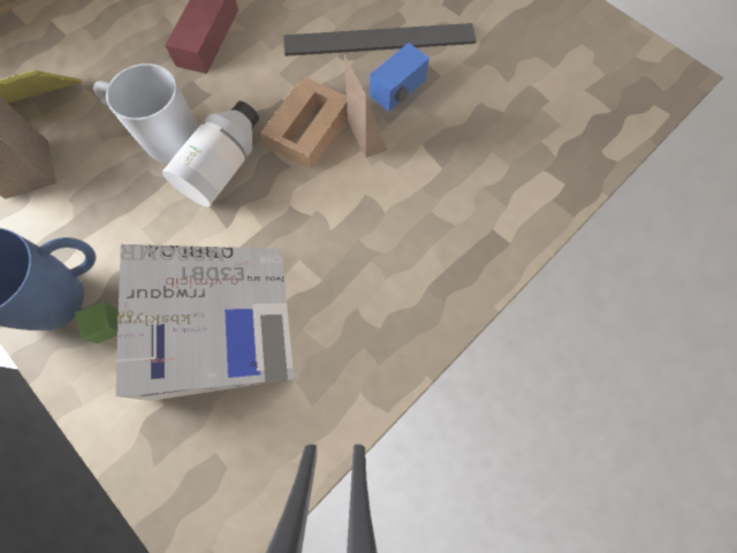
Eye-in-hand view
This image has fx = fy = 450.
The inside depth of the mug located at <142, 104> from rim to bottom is 7.5 cm.
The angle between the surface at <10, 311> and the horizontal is 89 degrees.
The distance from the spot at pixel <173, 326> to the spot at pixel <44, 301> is 11.9 cm.
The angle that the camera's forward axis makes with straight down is 19 degrees.
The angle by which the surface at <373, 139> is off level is 90 degrees.
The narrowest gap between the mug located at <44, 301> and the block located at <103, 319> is 1.2 cm.
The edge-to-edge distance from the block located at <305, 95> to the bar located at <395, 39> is 5.7 cm.
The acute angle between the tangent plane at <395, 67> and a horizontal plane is 0 degrees.
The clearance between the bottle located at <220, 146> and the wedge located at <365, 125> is 10.3 cm.
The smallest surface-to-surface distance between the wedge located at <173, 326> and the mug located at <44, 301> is 3.7 cm.
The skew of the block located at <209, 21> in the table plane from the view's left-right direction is 75 degrees.
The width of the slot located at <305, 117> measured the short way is 2.0 cm.
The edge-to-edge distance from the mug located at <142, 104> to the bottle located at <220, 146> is 1.1 cm.
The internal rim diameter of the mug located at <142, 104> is 6.8 cm.
